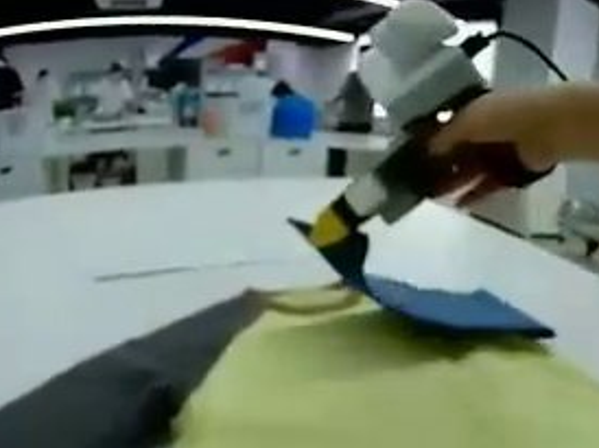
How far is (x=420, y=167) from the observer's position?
29.1cm

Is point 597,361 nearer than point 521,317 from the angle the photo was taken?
Yes

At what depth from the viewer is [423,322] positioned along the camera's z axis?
417 mm

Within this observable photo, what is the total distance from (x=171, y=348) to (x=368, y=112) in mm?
4384

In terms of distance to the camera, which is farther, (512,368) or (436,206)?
(436,206)

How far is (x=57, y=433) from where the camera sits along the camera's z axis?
255 mm

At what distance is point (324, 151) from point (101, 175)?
2870 millimetres

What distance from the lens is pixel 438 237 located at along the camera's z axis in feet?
2.586

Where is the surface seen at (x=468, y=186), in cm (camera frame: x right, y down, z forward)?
(11.0, -2.8, 29.3)

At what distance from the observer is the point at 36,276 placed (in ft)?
1.731

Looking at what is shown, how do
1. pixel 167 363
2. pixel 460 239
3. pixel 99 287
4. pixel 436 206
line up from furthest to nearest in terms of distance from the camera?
pixel 436 206
pixel 460 239
pixel 99 287
pixel 167 363

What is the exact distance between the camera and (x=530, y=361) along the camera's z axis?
370mm

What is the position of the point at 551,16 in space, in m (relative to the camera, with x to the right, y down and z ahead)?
(2.220, -2.137, 3.657)

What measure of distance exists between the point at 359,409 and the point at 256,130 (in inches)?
96.81

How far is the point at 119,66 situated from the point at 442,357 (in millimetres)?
6042

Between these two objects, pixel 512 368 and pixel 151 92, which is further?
pixel 151 92

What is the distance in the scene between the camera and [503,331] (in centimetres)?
41.6

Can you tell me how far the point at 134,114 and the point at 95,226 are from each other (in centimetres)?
505.6

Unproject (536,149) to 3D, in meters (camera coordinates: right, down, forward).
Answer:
(0.139, -0.051, 0.254)

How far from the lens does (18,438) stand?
0.810 feet

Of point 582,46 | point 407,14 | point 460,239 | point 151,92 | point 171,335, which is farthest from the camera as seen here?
point 151,92

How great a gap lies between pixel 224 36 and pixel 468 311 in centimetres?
660.1

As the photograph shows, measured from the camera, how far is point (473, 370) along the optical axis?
0.354 metres
